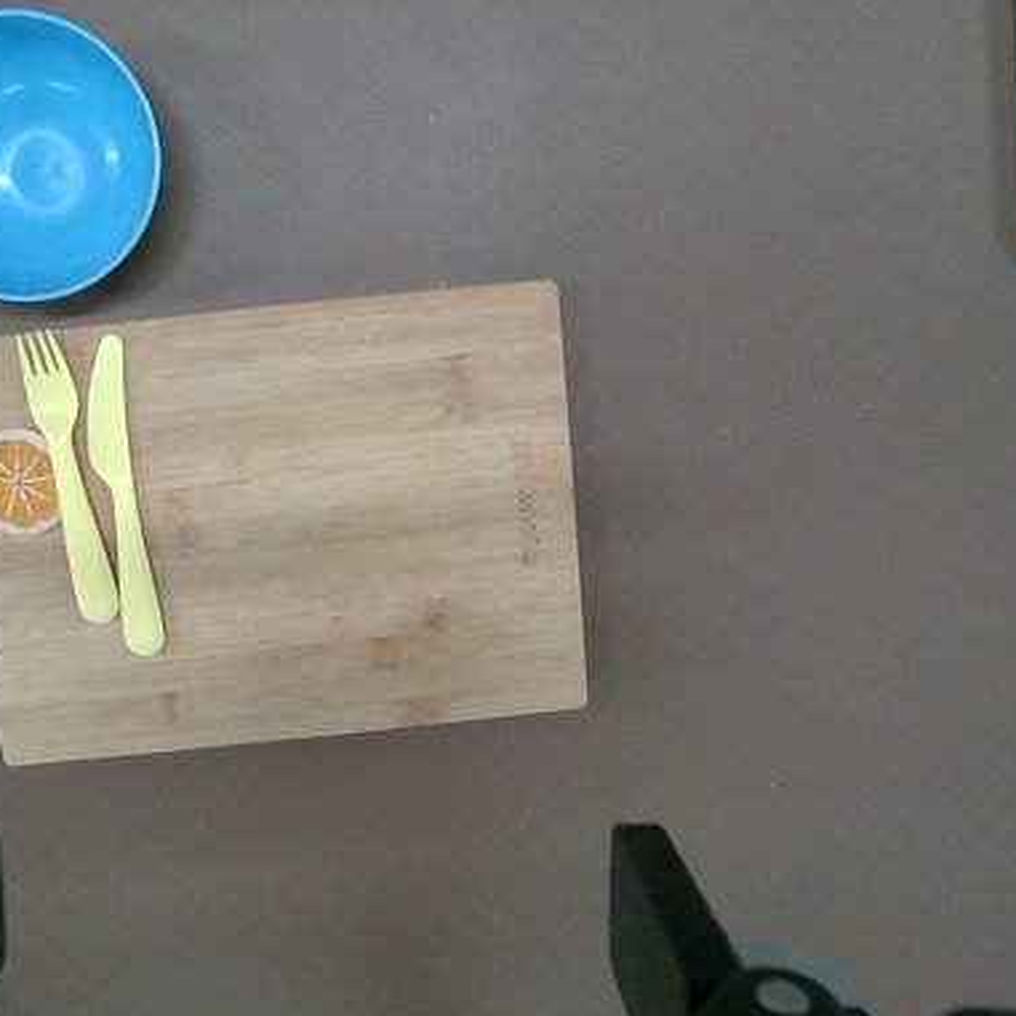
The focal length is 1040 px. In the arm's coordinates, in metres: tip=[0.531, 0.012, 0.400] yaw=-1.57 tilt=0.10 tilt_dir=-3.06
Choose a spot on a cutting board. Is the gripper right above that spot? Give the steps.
Cutting board: at (356, 460)
Going straight down, the gripper lands at: (348, 436)
Gap right in the picture ≈ 0.003 m
Gap up in the picture ≈ -0.013 m
Picture right, in the arm's axes = (cos(yaw), sin(yaw)) = (cos(-1.57), sin(-1.57)) = (0.001, -1.000)
Picture up, in the arm's axes = (-sin(yaw), cos(yaw)) = (1.000, 0.001)
Move = gap right × picture right + gap up × picture up = 0.003 × (0.001, -1.000) + (-0.013) × (1.000, 0.001) = (-0.013, -0.003) m
New position = tip + move = (0.531, 0.012) + (-0.013, -0.003) = (0.518, 0.009) m
Length of the move = √((-0.013)² + (-0.003)²) = 0.013 m
Lined up (within 0.02 m)? 0.013 < 0.02, so yes
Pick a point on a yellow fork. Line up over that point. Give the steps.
Yellow fork: at (54, 398)
Going straight down, the gripper lands at: (348, 436)
Gap right in the picture ≈ -0.153 m
Gap up in the picture ≈ 0.024 m
Picture right, in the arm's axes = (cos(yaw), sin(yaw)) = (cos(-1.57), sin(-1.57)) = (0.001, -1.000)
Picture up, in the arm's axes = (-sin(yaw), cos(yaw)) = (1.000, 0.001)
Move = gap right × picture right + gap up × picture up = -0.153 × (0.001, -1.000) + 0.024 × (1.000, 0.001) = (0.024, 0.153) m
New position = tip + move = (0.531, 0.012) + (0.024, 0.153) = (0.555, 0.165) m
Length of the move = √(0.024² + 0.153²) = 0.155 m
Lined up before the move (within 0.02 m)? 0.155 ≥ 0.02, so no
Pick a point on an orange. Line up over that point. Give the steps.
Orange: at (12, 484)
Going straight down, the gripper lands at: (348, 436)
Gap right in the picture ≈ -0.179 m
Gap up in the picture ≈ -0.021 m
Picture right, in the arm's axes = (cos(yaw), sin(yaw)) = (cos(-1.57), sin(-1.57)) = (0.001, -1.000)
Picture up, in the arm's axes = (-sin(yaw), cos(yaw)) = (1.000, 0.001)
Move = gap right × picture right + gap up × picture up = -0.179 × (0.001, -1.000) + (-0.021) × (1.000, 0.001) = (-0.021, 0.179) m
New position = tip + move = (0.531, 0.012) + (-0.021, 0.179) = (0.510, 0.191) m
Length of the move = √((-0.021)² + 0.179²) = 0.180 m
Lined up before the move (within 0.02 m)? 0.180 ≥ 0.02, so no
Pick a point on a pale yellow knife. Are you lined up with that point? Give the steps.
Pale yellow knife: at (108, 398)
Going straight down, the gripper lands at: (348, 436)
Gap right in the picture ≈ -0.126 m
Gap up in the picture ≈ 0.023 m
Picture right, in the arm's axes = (cos(yaw), sin(yaw)) = (cos(-1.57), sin(-1.57)) = (0.001, -1.000)
Picture up, in the arm's axes = (-sin(yaw), cos(yaw)) = (1.000, 0.001)
Move = gap right × picture right + gap up × picture up = -0.126 × (0.001, -1.000) + 0.023 × (1.000, 0.001) = (0.023, 0.126) m
New position = tip + move = (0.531, 0.012) + (0.023, 0.126) = (0.554, 0.138) m
Length of the move = √(0.023² + 0.126²) = 0.128 m
Lined up (within 0.02 m)? 0.128 ≥ 0.02, so no
